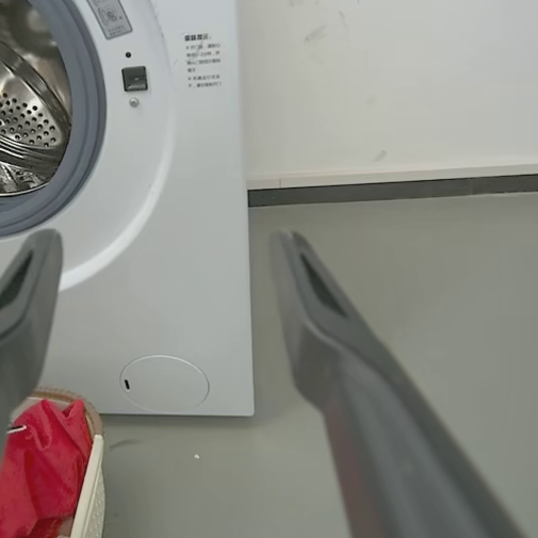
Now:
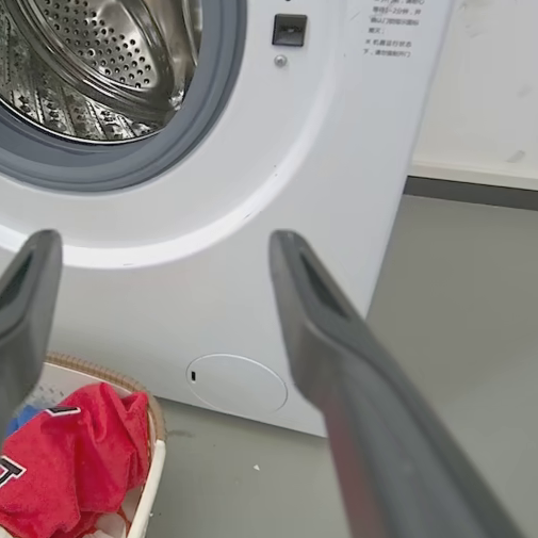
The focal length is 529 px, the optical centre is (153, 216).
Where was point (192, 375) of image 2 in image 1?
[126, 384]
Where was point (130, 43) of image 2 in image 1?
[33, 109]
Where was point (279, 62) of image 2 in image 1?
[133, 103]
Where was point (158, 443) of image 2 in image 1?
[96, 438]
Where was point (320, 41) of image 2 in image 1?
[158, 83]
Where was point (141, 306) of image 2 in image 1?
[68, 328]
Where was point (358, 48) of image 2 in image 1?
[184, 84]
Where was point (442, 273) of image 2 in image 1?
[337, 264]
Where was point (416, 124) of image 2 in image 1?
[240, 134]
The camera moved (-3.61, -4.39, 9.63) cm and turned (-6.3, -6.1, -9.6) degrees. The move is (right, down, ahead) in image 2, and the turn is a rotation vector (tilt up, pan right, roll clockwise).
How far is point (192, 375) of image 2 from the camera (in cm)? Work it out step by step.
Same point in image 1: (126, 384)
Lens distortion: small
Corrected for the turn = (126, 384) rotated by (6.3, 6.1, 9.6) degrees = (160, 320)
Shift in y = 320 − 375 = -55 px
Pixels from centre = 320 − 216 = 104 px
Depth = (focal length × move down − pixels from centre × move ahead) ÷ shift = (529 × (-4.39) − 104 × 9.63) ÷ (-55) = (-2322.31 − 1001.52) ÷ (-55) = -3323.83 ÷ (-55) = 60.4 cm
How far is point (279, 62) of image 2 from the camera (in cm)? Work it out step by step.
Same point in image 1: (133, 103)
Lens distortion: small
Corrected for the turn = (133, 103) rotated by (6.3, 6.1, 9.6) degrees = (214, 43)
Shift in x = 214 − 279 = -65 px
Pixels from centre = 214 − 153 = 61 px
Depth = (focal length × move right − pixels from centre × move ahead) ÷ shift = (529 × (-3.61) − 61 × 9.63) ÷ (-65) = (-1909.69 − 587.43) ÷ (-65) = -2497.12 ÷ (-65) = 38.4 cm
